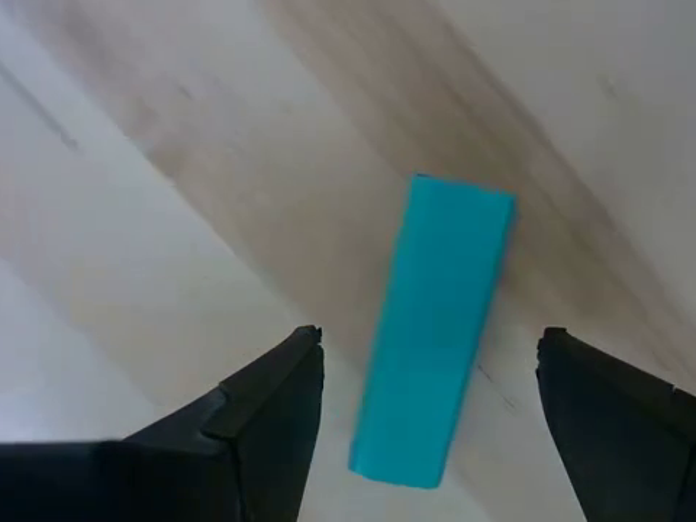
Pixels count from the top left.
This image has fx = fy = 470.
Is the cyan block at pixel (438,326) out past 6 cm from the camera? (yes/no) yes
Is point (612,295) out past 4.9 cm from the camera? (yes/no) yes
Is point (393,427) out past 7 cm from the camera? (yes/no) yes
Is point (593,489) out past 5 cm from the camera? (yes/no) yes
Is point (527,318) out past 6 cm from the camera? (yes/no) yes
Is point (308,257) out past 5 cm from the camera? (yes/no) yes
